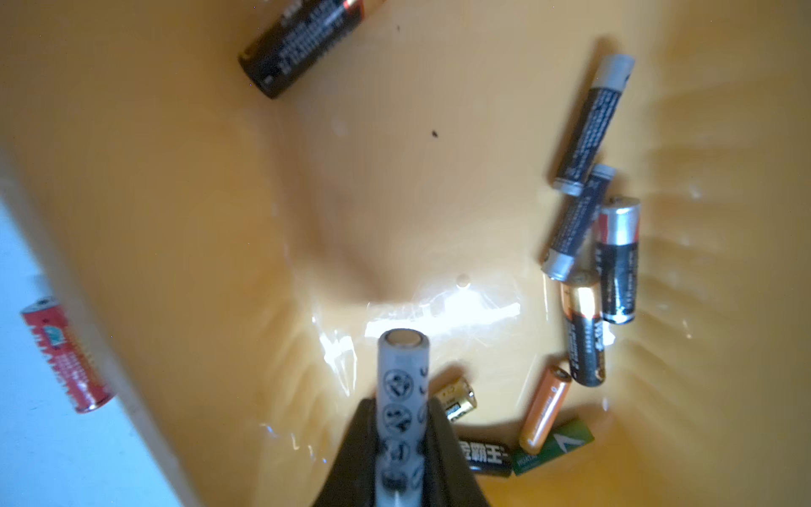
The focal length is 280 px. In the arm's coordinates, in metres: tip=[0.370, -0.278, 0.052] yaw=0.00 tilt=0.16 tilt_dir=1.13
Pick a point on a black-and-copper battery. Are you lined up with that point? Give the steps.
Black-and-copper battery: pixel (618, 222)
Spot straight below the gripper: (402, 409)
Offset right in the picture ≈ 0.081 m
Offset up in the picture ≈ 0.053 m
Picture right, in the arm's axes = (cos(yaw), sin(yaw)) = (cos(0.00), sin(0.00)) = (1.000, 0.000)
Picture up, in the arm's axes = (-sin(yaw), cos(yaw)) = (0.000, 1.000)
Move = offset right × picture right + offset up × picture up = 0.081 × (1.000, 0.000) + 0.053 × (0.000, 1.000) = (0.081, 0.053) m
New position = tip + move = (0.370, -0.278) + (0.081, 0.053) = (0.451, -0.225) m
Length of the move = √(0.081² + 0.053²) = 0.097 m
Lined up (within 0.02 m)? 0.097 ≥ 0.02, so no
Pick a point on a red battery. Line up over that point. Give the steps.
Red battery: pixel (88, 393)
Spot straight below the gripper: (402, 409)
Offset right in the picture ≈ -0.132 m
Offset up in the picture ≈ -0.014 m, after correcting for the viewing angle (in raw pixels, the point is above the landing spot)
Picture right, in the arm's axes = (cos(yaw), sin(yaw)) = (cos(0.00), sin(0.00)) = (1.000, 0.000)
Picture up, in the arm's axes = (-sin(yaw), cos(yaw)) = (0.000, 1.000)
Move = offset right × picture right + offset up × picture up = -0.132 × (1.000, 0.000) + (-0.014) × (0.000, 1.000) = (-0.132, -0.014) m
New position = tip + move = (0.370, -0.278) + (-0.132, -0.014) = (0.238, -0.292) m
Length of the move = √((-0.132)² + (-0.014)²) = 0.133 m
Lined up before moving (within 0.02 m)? 0.133 ≥ 0.02, so no
